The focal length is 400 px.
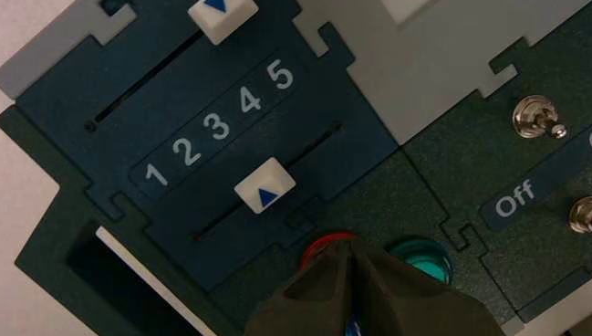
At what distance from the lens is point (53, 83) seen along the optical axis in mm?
142

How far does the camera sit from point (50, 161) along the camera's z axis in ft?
0.486

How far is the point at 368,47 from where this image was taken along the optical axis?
143mm

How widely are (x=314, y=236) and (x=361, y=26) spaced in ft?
0.267

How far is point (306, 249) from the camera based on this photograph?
0.520 ft

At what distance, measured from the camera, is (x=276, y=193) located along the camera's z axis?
0.465 feet

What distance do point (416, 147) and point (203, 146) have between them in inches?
3.17

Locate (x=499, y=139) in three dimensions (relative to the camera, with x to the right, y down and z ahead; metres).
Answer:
(0.081, -0.011, 0.152)

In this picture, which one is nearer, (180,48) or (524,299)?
(180,48)

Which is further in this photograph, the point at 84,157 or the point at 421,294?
the point at 84,157

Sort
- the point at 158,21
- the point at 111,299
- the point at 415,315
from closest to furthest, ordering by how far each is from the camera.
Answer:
the point at 415,315 → the point at 158,21 → the point at 111,299

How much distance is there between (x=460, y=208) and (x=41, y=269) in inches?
6.63

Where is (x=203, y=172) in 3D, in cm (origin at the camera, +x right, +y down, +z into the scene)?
(-3.4, 0.2, 15.0)

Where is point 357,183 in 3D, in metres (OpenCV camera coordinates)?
(0.024, 0.006, 0.154)

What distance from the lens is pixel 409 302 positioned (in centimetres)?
8.3

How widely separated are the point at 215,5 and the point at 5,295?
161mm

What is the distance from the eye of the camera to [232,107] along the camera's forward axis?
0.478ft

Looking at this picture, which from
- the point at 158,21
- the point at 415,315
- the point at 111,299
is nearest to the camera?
the point at 415,315

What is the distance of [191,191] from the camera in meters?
0.152

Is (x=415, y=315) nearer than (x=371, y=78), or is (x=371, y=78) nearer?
(x=415, y=315)

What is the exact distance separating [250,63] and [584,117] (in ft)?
0.437

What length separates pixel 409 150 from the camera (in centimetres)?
15.1

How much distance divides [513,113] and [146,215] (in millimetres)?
147
